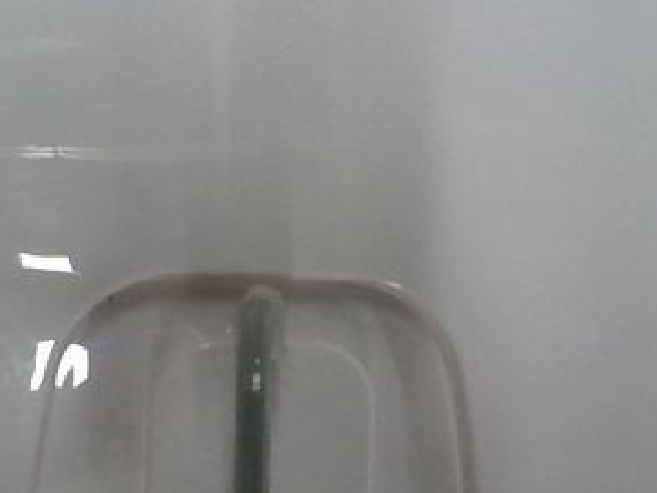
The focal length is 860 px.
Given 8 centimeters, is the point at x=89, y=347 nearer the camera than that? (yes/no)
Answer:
No.
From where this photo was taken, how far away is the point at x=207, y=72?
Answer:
Roughly 19.3 centimeters from the viewpoint.
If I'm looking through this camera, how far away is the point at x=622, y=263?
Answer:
Roughly 20.8 centimeters from the viewpoint.
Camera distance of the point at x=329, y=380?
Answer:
It's roughly 20.2 centimeters from the lens.
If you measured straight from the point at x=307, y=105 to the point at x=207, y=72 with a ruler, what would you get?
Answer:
About 2.4 centimeters apart.
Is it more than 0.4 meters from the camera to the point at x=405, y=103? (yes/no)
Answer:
No.
